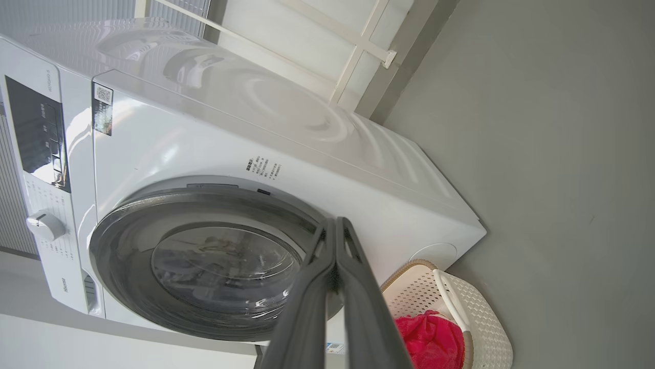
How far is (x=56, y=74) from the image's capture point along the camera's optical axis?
0.290m

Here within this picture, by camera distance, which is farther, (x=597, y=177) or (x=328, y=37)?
(x=328, y=37)

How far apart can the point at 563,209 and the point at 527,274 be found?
129 mm

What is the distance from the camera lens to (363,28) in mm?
1100

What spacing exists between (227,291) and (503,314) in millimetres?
593

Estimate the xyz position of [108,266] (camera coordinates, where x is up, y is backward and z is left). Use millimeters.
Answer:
(-107, -425, 375)

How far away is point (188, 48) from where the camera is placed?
55.2cm

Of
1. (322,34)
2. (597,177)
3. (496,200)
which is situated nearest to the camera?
(597,177)

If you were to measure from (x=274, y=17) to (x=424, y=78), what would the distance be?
694mm

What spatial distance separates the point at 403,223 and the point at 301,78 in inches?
40.02

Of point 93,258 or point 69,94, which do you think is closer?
point 69,94

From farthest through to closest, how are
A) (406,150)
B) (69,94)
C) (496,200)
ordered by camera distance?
(406,150), (496,200), (69,94)

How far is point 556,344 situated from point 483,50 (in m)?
0.749

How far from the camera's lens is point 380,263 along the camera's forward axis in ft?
1.756

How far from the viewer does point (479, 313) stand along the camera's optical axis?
41.2 centimetres

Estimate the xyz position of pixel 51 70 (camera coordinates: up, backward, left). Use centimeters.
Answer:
(16.4, -28.8, 33.5)

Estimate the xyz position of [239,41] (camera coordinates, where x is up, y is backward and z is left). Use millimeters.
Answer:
(723, -1103, 386)

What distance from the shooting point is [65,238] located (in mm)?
431

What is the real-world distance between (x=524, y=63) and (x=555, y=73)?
0.096 metres

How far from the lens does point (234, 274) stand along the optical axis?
59.0 centimetres

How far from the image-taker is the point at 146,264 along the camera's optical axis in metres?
0.474

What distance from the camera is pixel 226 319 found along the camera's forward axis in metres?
0.620

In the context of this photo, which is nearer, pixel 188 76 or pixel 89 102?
pixel 89 102
